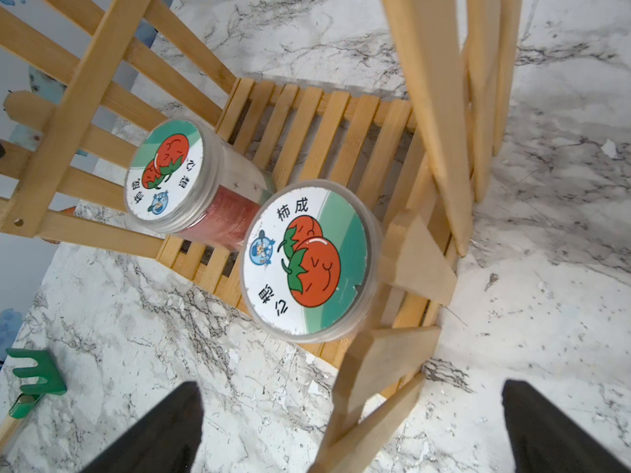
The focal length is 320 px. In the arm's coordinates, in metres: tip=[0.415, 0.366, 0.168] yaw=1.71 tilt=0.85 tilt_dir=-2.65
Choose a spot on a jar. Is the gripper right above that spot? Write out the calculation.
Jar: at (196, 190)
Where the gripper would land: (346, 403)
Gap right in the picture ≈ -0.124 m
Gap up in the picture ≈ 0.101 m
Picture right, in the arm's axes = (cos(yaw), sin(yaw)) = (cos(1.71), sin(1.71)) = (-0.139, 0.990)
Picture up, in the arm's axes = (-sin(yaw), cos(yaw)) = (-0.990, -0.139)
Move = gap right × picture right + gap up × picture up = -0.124 × (-0.139, 0.990) + 0.101 × (-0.990, -0.139) = (-0.083, -0.137) m
Target = tip + move = (0.415, 0.366) + (-0.083, -0.137) = (0.332, 0.229) m
Distance to move = √((-0.083)² + (-0.137)²) = 0.160 m
Lined up (within 0.02 m)? 0.160 ≥ 0.02, so no
